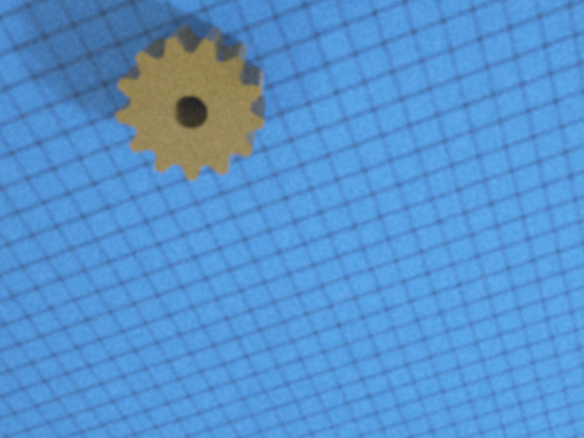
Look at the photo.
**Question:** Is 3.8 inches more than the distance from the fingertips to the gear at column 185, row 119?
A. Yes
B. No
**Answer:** A

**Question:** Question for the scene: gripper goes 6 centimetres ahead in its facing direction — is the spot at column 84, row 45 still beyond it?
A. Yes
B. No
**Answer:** A

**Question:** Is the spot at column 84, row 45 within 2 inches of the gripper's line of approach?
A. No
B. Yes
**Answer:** A

